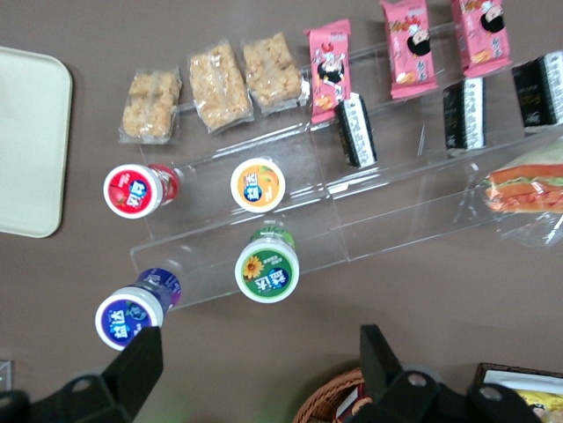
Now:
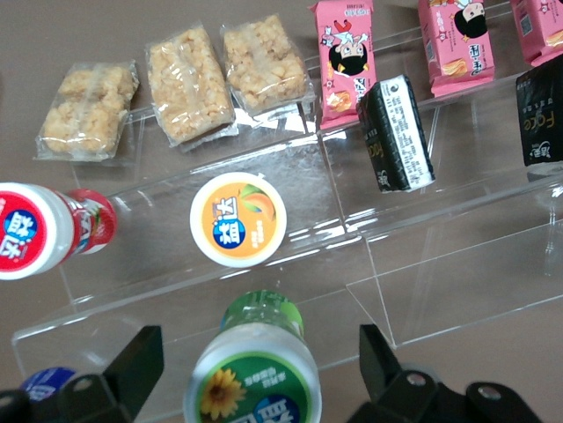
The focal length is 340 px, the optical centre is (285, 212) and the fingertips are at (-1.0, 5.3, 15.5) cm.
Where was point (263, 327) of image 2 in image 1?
[272, 239]
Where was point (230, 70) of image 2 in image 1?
[249, 77]
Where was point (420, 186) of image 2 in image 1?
[367, 165]
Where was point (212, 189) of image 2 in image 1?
[242, 169]
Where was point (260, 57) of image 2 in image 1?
[270, 68]
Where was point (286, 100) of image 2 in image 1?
[288, 99]
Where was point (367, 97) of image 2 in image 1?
[337, 108]
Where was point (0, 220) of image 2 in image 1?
[127, 185]
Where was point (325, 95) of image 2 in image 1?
[315, 98]
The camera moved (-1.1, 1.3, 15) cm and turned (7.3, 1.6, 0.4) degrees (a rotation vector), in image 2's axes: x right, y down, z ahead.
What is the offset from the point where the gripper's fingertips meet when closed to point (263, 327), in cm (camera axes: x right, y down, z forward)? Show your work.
Match in image 1: (272, 239)
Lens distortion: small
With the camera's turn undone = (272, 239) rotated by (-7.3, -1.6, -0.4) degrees = (262, 283)
Shift in y = 283 - 327 = -44 px
Pixels from centre = 283 - 212 = 71 px
Depth = (focal length * move down - pixels from centre * move ahead) / shift = (340 * 1.3 - 71 * 15) / (-44) = (442 - 1065) / (-44) = -623 / (-44) = 14.2 cm
Right of the camera = (x - centre x) * depth / focal length = (263 - 285) * 14.2 / 340 = -0.9 cm
Down from the camera = (y - centre y) * depth / focal length = (327 - 212) * 14.2 / 340 = 4.8 cm
From the fingertips = (right, down, depth) - fingertips = (-0.9, 4.8, 14.2) - (-1.0, 5.3, 15.5) = (0.1, -0.5, -1.3) cm
Between the fingers? yes
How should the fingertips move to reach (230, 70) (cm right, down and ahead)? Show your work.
Match in image 1: (249, 77)
Lens distortion: small
With the camera's turn undone = (249, 77) rotated by (-7.3, -1.6, -0.4) degrees = (240, 125)
Shift in y = 125 - 70 = 55 px
Pixels from centre = 125 - 212 = -87 px
Depth = (focal length * move down - pixels from centre * move ahead) / shift = (340 * 1.3 - (-87) * 15) / 55 = (442 - (-1305)) / 55 = 1747 / 55 = 31.8 cm
Right of the camera = (x - centre x) * depth / focal length = (230 - 285) * 31.8 / 340 = -5.1 cm
Down from the camera = (y - centre y) * depth / focal length = (70 - 212) * 31.8 / 340 = -13.3 cm
From the fingertips = (right, down, depth) - fingertips = (-5.1, -13.3, 31.8) - (-1.0, 5.3, 15.5) = (-4.1, -18.6, 16.3) cm
Between the fingers? no
